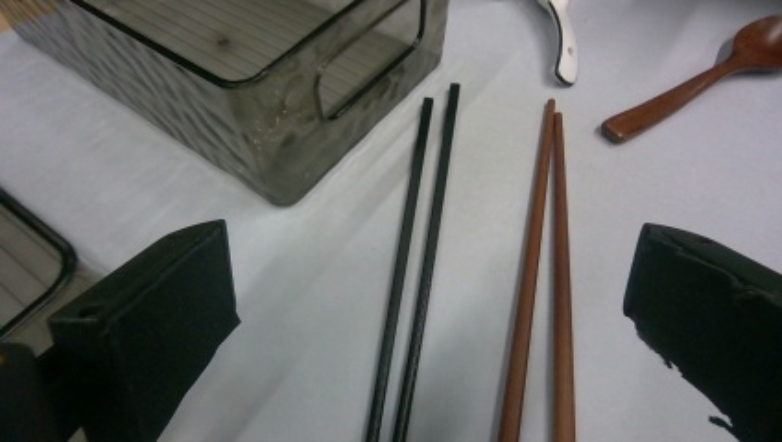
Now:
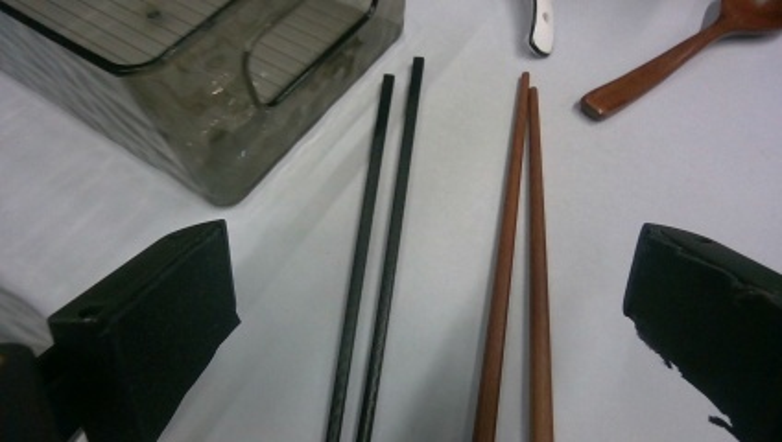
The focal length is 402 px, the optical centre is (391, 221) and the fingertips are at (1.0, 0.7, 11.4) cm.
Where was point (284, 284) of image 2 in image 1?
[335, 276]
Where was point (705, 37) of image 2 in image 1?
[718, 72]
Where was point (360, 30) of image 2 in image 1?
[406, 59]
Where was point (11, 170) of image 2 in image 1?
[103, 169]
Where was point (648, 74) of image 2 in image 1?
[664, 104]
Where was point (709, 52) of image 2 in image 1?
[721, 85]
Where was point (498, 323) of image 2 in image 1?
[524, 316]
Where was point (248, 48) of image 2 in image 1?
[319, 71]
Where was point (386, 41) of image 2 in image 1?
[426, 69]
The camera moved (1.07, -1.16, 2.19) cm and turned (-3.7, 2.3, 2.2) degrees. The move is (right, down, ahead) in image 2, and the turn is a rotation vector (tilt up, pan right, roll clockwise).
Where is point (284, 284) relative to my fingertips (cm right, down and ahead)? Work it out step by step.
In image 1: (335, 276)
Lens distortion: small
Corrected for the turn = (335, 276) rotated by (3.7, -2.3, -2.2) degrees = (321, 252)
Disparity in x = 321 − 284 = 37 px
Pixels from centre = 321 − 391 = -70 px
Depth = (focal length × move right − pixels from centre × move ahead) ÷ disparity = (402 × 1.07 − (-70) × 2.19) ÷ 37 = (430.14 − (-153.3)) ÷ 37 = 583.44 ÷ 37 = 15.8 cm
Right of the camera = (x − centre x) × depth ÷ focal length = (284 − 391) × 15.8 ÷ 402 = -4.2 cm
Down from the camera = (y − centre y) × depth ÷ focal length = (284 − 221) × 15.8 ÷ 402 = 2.5 cm
From the fingertips = (right, down, depth) − fingertips = (-4.2, 2.5, 15.8) − (1.0, 0.7, 11.4) = (-5.2, 1.8, 4.4) cm
If I closed now, would that point be between the fingertips? no
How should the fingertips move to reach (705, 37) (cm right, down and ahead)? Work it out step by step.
In image 1: (718, 72)
Lens distortion: small
Corrected for the turn = (718, 72) rotated by (3.7, -2.3, -2.2) degrees = (694, 35)
Disparity in x = 694 − 705 = -11 px
Pixels from centre = 694 − 391 = 303 px
Depth = (focal length × move right − pixels from centre × move ahead) ÷ disparity = (402 × 1.07 − 303 × 2.19) ÷ (-11) = (430.14 − 663.57) ÷ (-11) = -233.43 ÷ (-11) = 21.2 cm
Right of the camera ≈ 16.7 cm
Down from the camera ≈ -9.9 cm
From the fingertips = (right, down, depth) − fingertips = (16.7, -9.9, 21.2) − (1.0, 0.7, 11.4) = (15.7, -10.6, 9.8) cm
If I closed now, would that point be between the fingertips? no
